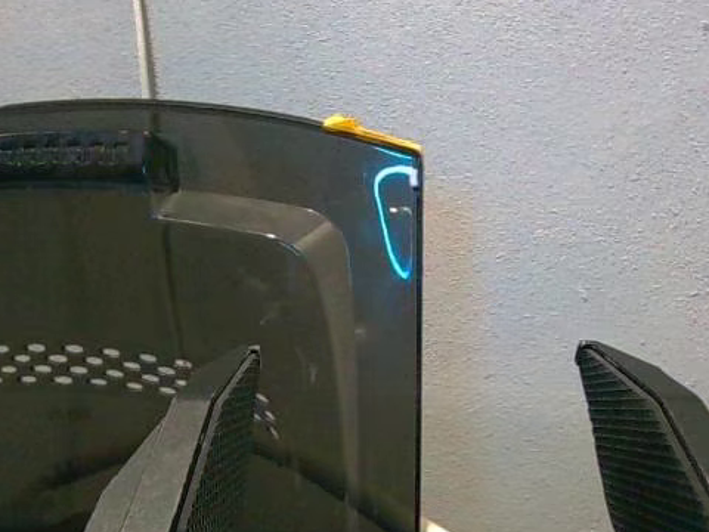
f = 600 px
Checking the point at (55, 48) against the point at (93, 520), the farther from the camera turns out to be the point at (55, 48).
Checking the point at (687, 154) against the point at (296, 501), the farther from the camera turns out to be the point at (687, 154).
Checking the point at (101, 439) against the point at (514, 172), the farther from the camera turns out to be the point at (514, 172).
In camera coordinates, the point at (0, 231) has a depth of 12.9 inches.
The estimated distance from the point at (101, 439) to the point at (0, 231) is 5.0 inches.
